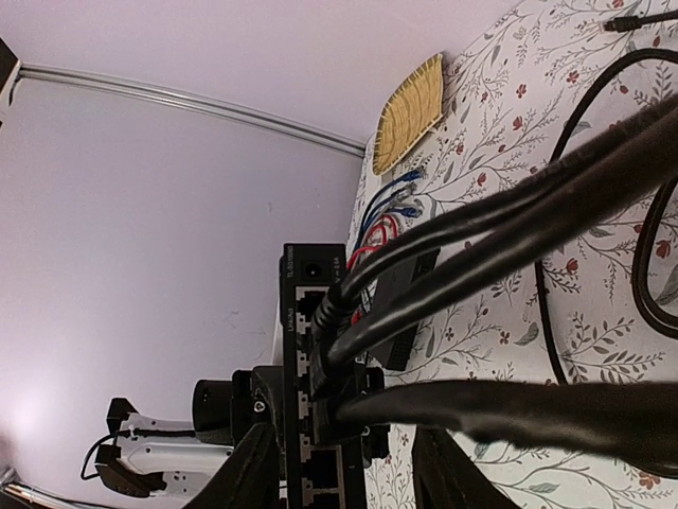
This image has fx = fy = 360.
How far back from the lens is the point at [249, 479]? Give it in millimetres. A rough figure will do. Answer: roughly 66 mm
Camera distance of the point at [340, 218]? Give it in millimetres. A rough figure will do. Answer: roughly 854 mm
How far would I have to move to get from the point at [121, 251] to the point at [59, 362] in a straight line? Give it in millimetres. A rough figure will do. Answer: roughly 300 mm
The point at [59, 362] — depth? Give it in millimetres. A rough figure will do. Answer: roughly 614 mm
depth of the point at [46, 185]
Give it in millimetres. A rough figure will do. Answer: roughly 631 mm
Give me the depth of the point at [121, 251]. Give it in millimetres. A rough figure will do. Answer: roughly 687 mm
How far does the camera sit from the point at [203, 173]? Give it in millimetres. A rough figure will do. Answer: roughly 760 mm
